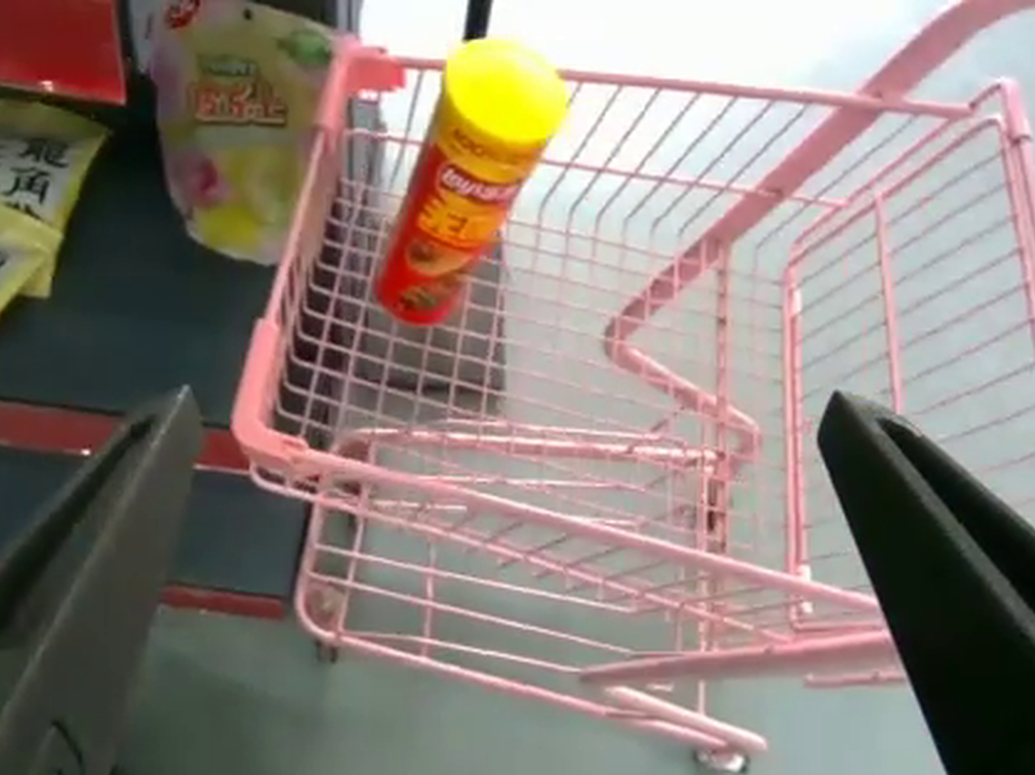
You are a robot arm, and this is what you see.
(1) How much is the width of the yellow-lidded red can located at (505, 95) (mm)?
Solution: 59 millimetres
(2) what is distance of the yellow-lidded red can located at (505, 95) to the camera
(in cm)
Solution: 42.8 centimetres
